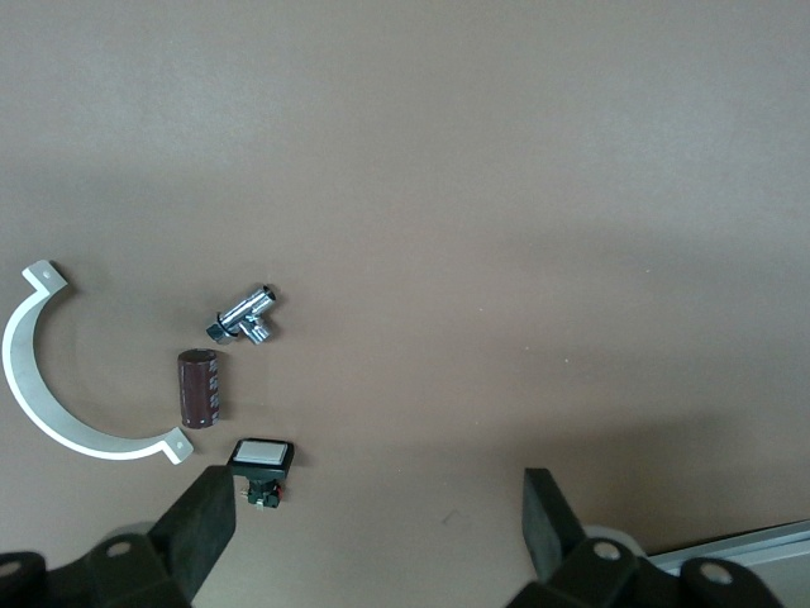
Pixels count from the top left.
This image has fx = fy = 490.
[INFO] gripper advance to level with the white curved bracket (millimetres): 247
[INFO] the white curved bracket lateral offset from jaws (millimetres; count right as positive): -314
[INFO] TCP aim correction toward the metal fitting (millimetres; count right and down as positive): -120, -36
[INFO] sensor-to-metal fitting distance (millimetres): 386
[INFO] the dark cylinder forward separation from fingertips along the tool axis (millimetres): 229
